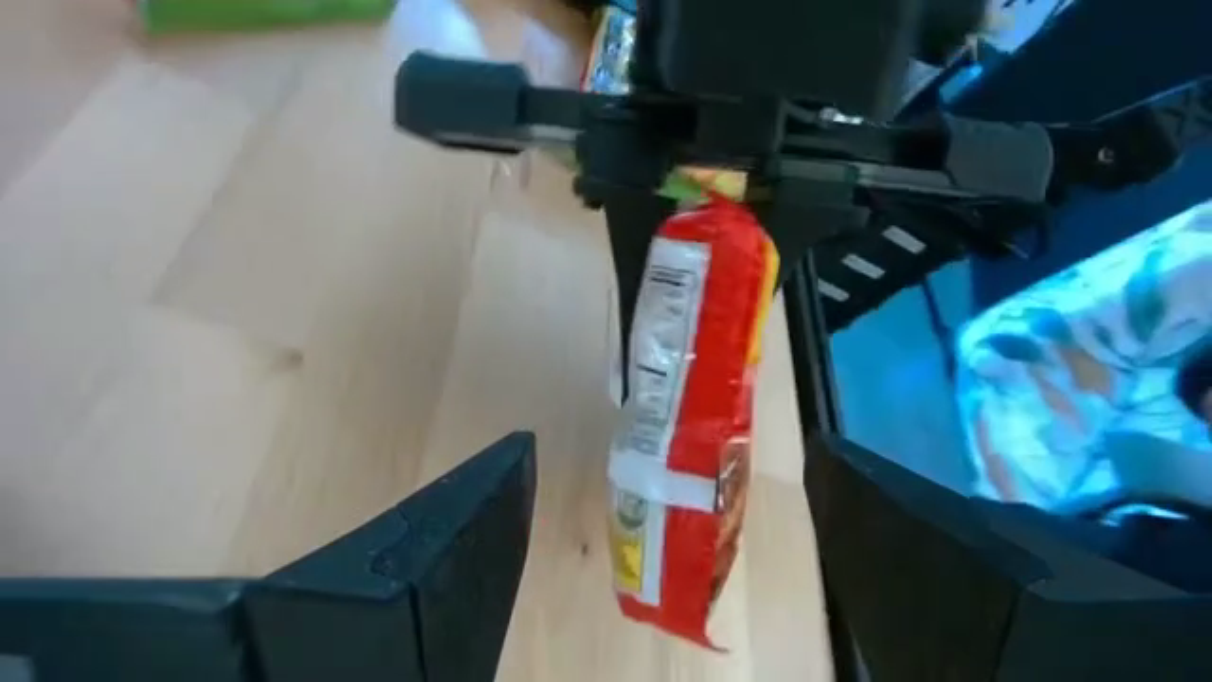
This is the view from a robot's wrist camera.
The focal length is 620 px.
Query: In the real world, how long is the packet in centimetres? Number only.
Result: 10.9
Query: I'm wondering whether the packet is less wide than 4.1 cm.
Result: yes
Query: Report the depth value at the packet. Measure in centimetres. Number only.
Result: 14.3
